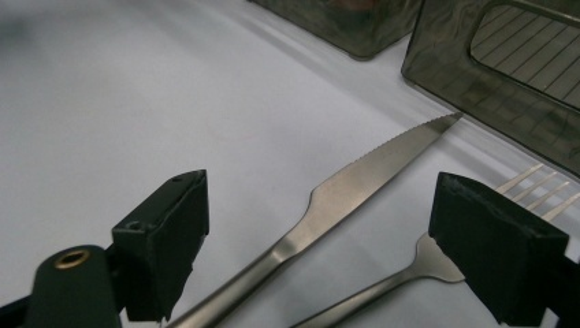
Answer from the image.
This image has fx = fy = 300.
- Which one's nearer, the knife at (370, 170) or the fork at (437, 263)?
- The fork.
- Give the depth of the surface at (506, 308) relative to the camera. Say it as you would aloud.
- Seven centimetres.
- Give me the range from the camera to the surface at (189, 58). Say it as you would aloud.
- Twenty-two centimetres.
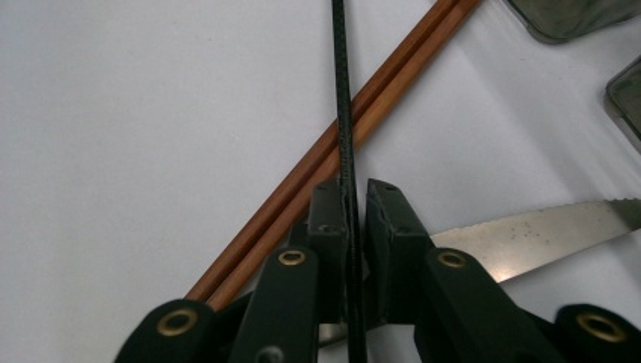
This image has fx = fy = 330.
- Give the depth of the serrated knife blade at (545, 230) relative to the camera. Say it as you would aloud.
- Ten centimetres.
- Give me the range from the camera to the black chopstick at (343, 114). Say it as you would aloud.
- Twelve centimetres.
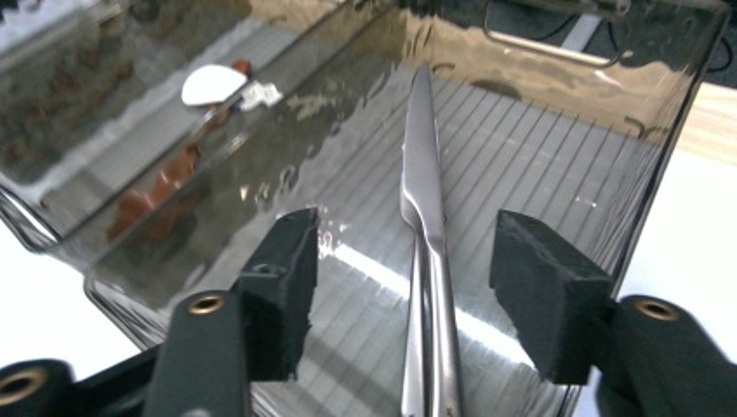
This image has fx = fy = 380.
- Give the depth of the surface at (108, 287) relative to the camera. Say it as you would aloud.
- Fourteen centimetres.
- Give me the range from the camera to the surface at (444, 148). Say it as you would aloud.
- Twenty-four centimetres.
